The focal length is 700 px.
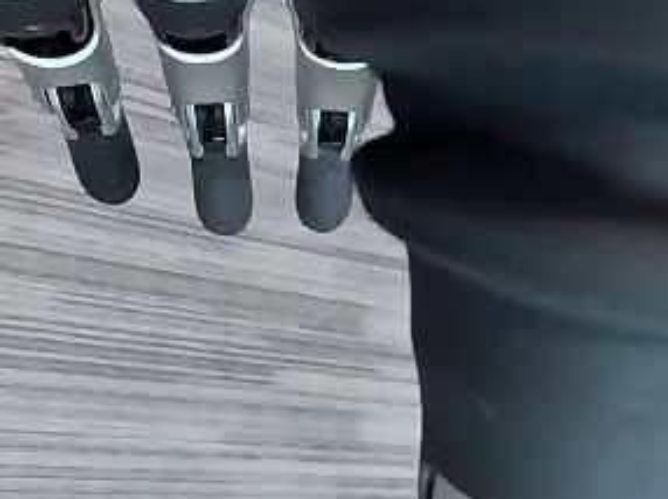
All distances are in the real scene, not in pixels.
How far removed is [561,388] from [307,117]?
10.5 cm

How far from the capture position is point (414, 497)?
1.989ft

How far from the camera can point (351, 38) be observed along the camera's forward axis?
0.07 meters

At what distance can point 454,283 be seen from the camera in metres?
0.07

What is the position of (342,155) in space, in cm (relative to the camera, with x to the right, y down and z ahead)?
(0.2, -2.1, 15.9)

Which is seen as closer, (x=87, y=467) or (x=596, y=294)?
(x=596, y=294)

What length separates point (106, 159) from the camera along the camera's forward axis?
17.4 cm

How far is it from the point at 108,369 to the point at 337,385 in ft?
0.62

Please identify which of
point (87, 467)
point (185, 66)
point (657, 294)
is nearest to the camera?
point (657, 294)

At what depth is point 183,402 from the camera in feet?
1.73

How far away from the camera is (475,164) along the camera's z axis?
0.06 meters

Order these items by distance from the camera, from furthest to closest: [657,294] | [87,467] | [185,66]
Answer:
[87,467] > [185,66] > [657,294]

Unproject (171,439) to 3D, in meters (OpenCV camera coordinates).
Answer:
(-0.120, 0.142, 0.516)

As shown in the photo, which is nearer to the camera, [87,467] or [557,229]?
[557,229]

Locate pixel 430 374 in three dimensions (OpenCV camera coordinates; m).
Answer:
(0.010, 0.014, 0.075)

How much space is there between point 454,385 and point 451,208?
2.0 cm

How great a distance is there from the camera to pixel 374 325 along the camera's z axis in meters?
0.62

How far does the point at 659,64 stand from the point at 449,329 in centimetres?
3.0

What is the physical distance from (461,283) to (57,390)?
1.572 feet

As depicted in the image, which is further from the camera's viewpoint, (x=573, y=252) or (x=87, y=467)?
(x=87, y=467)

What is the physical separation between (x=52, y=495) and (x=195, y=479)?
0.10m

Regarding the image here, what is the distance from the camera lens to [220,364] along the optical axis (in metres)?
0.55

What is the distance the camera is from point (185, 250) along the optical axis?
554mm
